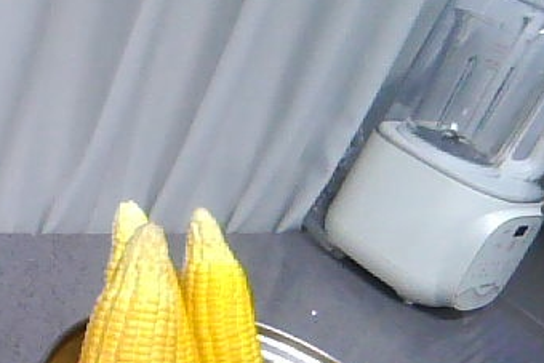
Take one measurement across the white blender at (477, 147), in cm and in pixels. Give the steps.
True span ≈ 19.1 cm
Endpoints: (396, 101), (538, 181)
Apparent span = √((538 − 396)² + (181 − 101)²) = 163 px
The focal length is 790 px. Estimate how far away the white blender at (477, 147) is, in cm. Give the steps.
Distance = focal length × true span ÷ apparent span = 790 × 19.1 ÷ 163 = 92.6 cm
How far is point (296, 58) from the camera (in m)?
0.865
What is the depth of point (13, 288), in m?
0.686
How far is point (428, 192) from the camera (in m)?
0.899
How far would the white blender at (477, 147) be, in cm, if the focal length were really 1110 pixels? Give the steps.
Distance = focal length × true span ÷ apparent span = 1110 × 19.1 ÷ 163 = 130.1 cm
